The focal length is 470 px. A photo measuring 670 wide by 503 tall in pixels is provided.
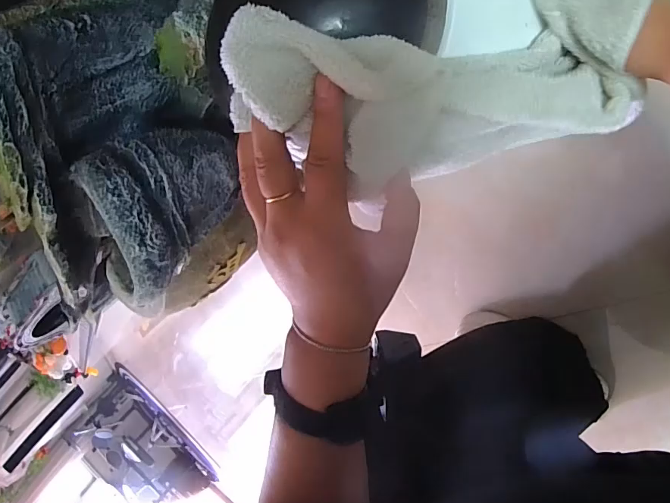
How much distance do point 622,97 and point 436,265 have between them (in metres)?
0.513

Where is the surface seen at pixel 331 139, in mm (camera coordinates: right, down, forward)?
(-3, -55, 228)

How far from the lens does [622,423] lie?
652mm

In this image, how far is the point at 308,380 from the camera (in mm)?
287

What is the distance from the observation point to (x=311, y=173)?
236 millimetres

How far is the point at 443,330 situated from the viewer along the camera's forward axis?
2.533 ft

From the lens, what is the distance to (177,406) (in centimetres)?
403.7

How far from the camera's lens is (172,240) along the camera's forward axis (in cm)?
41.1

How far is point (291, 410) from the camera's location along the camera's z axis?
0.988 ft

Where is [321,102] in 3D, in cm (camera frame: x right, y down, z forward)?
(-1.0, -7.3, 22.4)

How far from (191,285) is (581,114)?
49.2 centimetres

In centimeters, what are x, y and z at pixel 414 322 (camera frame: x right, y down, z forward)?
(13.9, 12.6, 81.1)

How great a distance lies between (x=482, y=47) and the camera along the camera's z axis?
0.814ft

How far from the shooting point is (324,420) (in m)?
0.296
